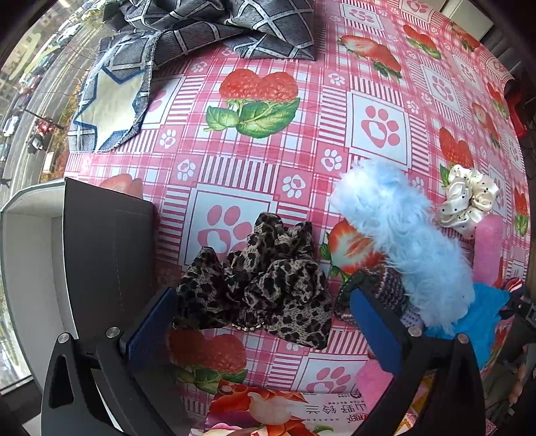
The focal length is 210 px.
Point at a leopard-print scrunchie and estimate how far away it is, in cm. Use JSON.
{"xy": [264, 285], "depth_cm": 11.6}
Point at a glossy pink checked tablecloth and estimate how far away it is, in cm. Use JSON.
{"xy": [268, 161], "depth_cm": 15.9}
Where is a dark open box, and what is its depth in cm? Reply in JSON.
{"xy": [107, 248], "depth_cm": 10.2}
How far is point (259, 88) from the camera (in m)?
0.161
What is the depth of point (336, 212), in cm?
15.5
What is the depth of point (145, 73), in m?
0.144
